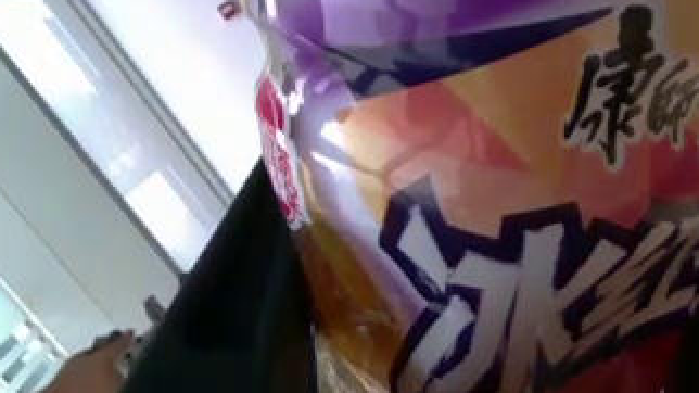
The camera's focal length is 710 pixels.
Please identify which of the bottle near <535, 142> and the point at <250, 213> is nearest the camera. I'd say the bottle near <535, 142>.
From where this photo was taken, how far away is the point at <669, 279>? Roughly 3.0 inches from the viewpoint.
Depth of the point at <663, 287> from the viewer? About 3.1 inches.
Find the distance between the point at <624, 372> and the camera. 3.3 inches.
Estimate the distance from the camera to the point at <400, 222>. That's 2.9 inches.
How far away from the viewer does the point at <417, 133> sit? About 2.6 inches.
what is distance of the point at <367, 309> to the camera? Close to 3.3 inches.
